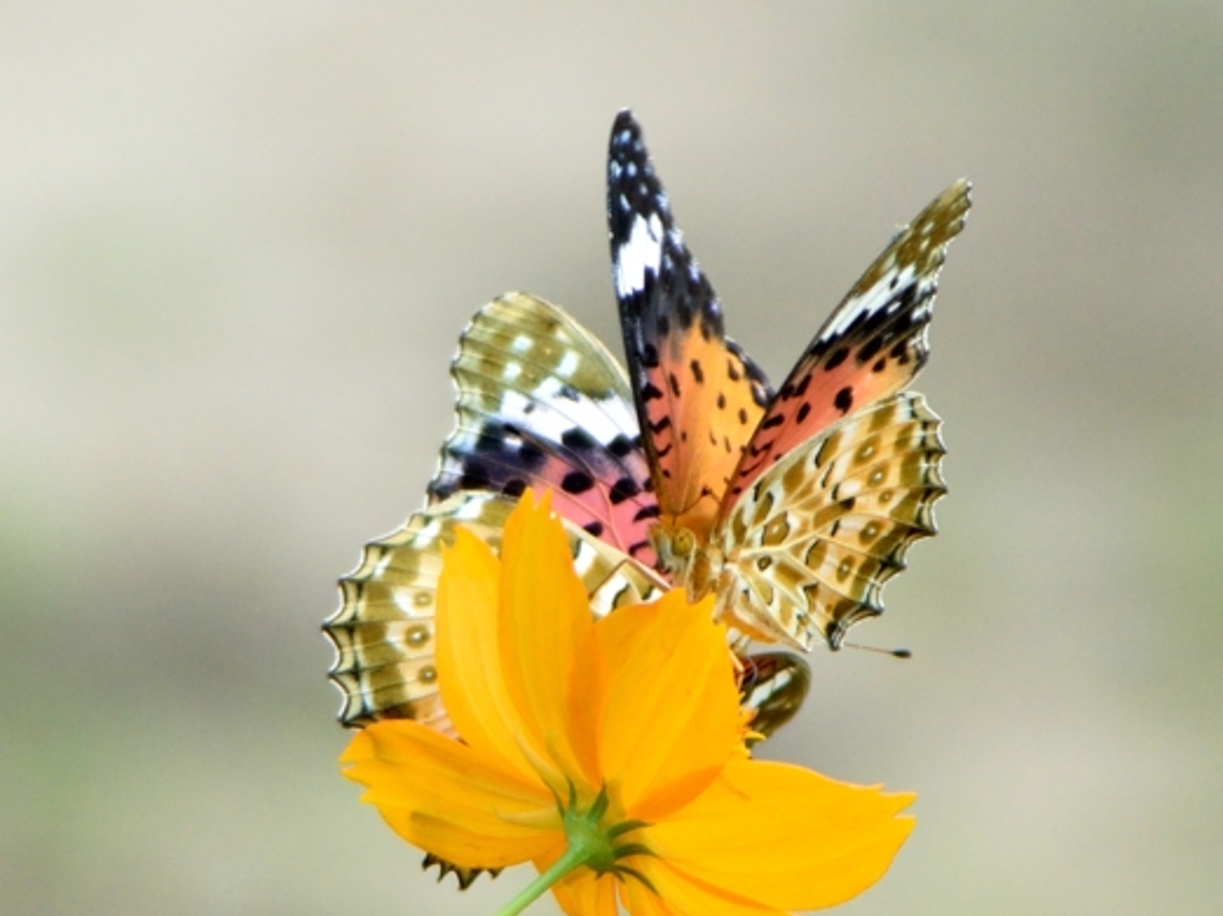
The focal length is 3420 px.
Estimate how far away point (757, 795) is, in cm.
25.0
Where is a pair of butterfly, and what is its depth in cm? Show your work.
Position in the image: (675, 458)
Edge pixels: (324, 624), (924, 357)
Apparent span = sqrt((924 - 324)^2 + (624 - 357)^2) = 657 px
Physical span ≈ 5.8 cm
Distance = focal length * physical span / apparent span = 3420 * 5.8 / 657 = 30.2 cm
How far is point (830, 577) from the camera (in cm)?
30.3
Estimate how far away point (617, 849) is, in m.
0.255
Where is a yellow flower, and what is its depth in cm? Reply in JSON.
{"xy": [636, 788], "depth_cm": 25.3}
